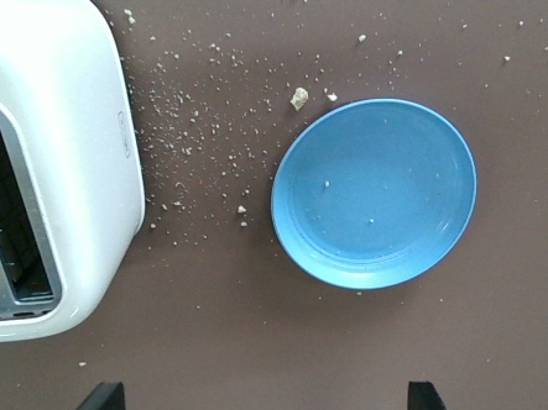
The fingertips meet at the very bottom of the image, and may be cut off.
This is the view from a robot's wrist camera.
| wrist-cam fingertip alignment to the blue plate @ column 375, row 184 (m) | right: 0.08 / up: 0.06 |
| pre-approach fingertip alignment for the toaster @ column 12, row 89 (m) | left: 0.14 / up: 0.12 |
